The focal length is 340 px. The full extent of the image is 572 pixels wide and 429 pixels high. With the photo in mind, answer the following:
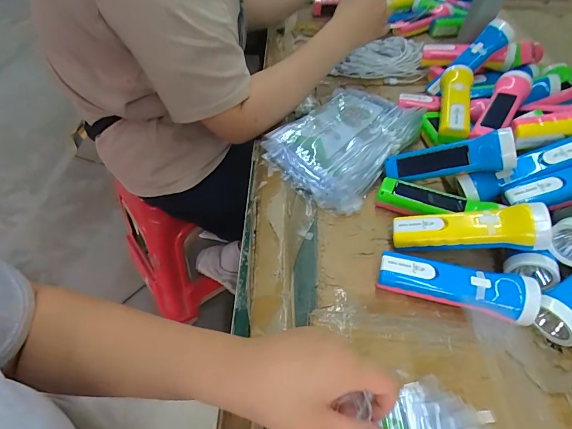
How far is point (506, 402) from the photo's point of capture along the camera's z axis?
0.338 m

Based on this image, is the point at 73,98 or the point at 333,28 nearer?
the point at 333,28

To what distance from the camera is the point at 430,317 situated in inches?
15.43

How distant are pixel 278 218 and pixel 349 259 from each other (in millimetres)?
106

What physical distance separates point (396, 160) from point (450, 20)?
0.587 meters

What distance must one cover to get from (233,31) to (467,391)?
22.67 inches

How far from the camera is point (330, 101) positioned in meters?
0.633

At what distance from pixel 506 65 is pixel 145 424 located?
0.827 meters

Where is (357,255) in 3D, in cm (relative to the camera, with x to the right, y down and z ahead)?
(9.1, 5.3, 43.9)

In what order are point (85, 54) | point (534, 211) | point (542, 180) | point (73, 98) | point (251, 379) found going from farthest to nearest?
point (73, 98) → point (85, 54) → point (542, 180) → point (534, 211) → point (251, 379)

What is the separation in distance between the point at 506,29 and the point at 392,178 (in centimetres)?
38.6

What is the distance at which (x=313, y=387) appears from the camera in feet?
0.714

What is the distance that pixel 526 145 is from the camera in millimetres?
470

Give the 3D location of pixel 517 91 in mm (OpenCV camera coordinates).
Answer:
(371, -197, 552)

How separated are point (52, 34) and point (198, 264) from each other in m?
0.653

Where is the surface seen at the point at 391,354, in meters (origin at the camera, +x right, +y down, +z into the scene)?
(0.110, 0.147, 0.360)

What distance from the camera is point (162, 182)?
0.665m

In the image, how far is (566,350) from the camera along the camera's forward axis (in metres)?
0.366

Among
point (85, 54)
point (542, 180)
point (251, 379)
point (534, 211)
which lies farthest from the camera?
point (85, 54)

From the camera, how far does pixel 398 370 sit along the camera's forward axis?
0.343 metres

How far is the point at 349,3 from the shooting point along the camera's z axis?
21.65 inches

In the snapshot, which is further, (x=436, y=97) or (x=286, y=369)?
(x=436, y=97)
